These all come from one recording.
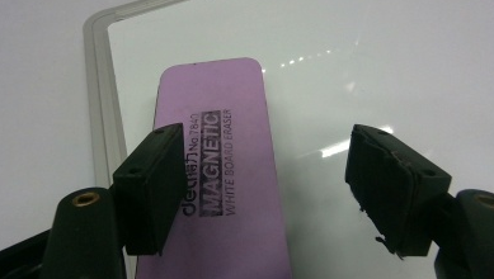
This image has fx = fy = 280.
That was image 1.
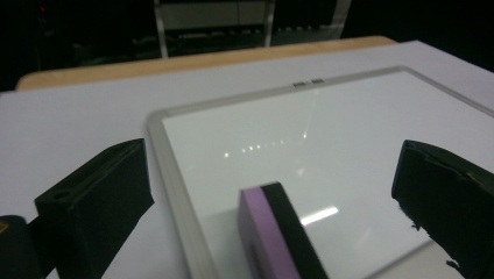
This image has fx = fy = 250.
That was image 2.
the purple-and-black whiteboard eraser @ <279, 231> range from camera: 5.8 inches
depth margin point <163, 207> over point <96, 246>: 6.0 inches
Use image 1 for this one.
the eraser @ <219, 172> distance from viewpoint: 3.7 inches
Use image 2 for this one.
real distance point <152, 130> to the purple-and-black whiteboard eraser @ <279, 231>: 7.5 inches
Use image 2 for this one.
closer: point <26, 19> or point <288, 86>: point <288, 86>
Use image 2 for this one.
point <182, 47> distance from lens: 76.1 inches
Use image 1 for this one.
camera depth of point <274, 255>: 3.1 inches
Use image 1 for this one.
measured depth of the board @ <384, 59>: 6.7 inches
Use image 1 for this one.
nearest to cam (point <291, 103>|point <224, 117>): point <224, 117>
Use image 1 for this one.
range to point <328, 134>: 5.8 inches
